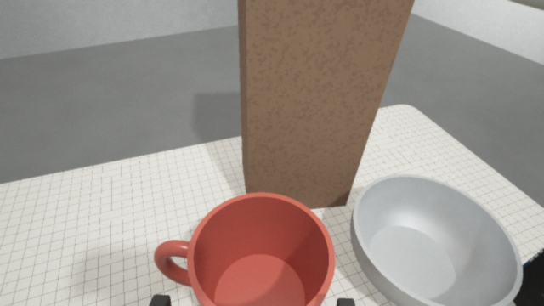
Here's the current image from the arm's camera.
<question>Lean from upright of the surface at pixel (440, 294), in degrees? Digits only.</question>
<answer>90</answer>
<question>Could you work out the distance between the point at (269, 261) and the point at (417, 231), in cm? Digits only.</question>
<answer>13.2</answer>
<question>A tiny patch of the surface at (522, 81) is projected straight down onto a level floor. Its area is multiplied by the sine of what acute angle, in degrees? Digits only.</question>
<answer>90</answer>
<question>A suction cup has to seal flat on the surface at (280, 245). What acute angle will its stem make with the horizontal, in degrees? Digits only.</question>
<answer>8</answer>
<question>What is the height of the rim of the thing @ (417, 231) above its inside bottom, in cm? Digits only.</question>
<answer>4.2</answer>
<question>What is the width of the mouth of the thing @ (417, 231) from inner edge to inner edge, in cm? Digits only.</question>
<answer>10.4</answer>
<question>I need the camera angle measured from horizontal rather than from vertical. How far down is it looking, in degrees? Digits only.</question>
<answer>42</answer>
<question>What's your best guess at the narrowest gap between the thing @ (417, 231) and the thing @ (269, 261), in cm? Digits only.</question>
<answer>2.7</answer>
